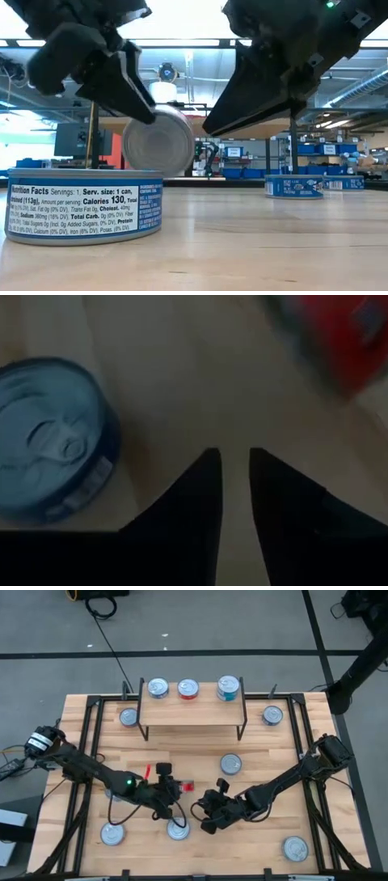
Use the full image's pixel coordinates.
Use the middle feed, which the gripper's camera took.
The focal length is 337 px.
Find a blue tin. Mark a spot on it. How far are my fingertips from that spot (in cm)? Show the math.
Where the fingertips would meet: pixel (235, 458), depth: about 10.9 cm
Blue tin: pixel (24, 435), depth: about 16.6 cm
Forward = object depth - fingertip depth = 16.6 - 10.9 = 5.7 cm
Right of the fingertips: about -9.9 cm
Down from the fingertips: about -0.2 cm
Straight-line distance = sqrt(forward^2 + right^2 + down^2) = sqrt(5.7^2 + (-9.9)^2 + (-0.2)^2) = 11.4 cm
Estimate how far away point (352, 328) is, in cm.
10.6
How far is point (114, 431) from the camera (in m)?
0.182
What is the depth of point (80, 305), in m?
0.255
